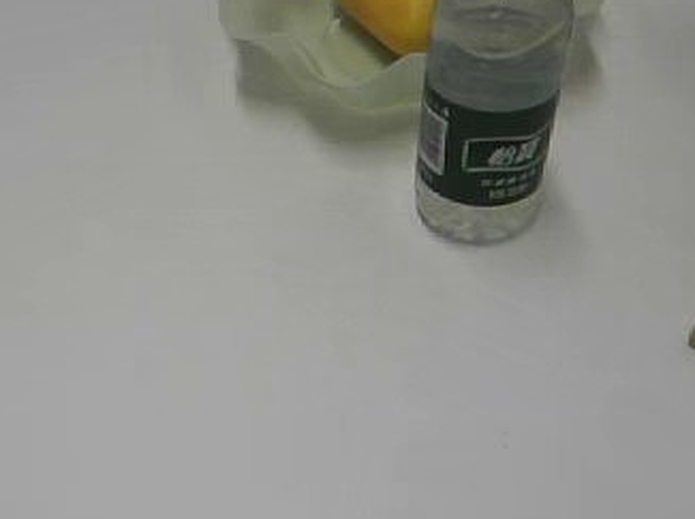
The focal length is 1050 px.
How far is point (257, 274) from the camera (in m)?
0.491
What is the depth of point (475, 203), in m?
0.475
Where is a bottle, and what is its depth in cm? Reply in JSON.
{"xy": [501, 18], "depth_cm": 41.4}
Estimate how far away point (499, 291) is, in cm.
47.6
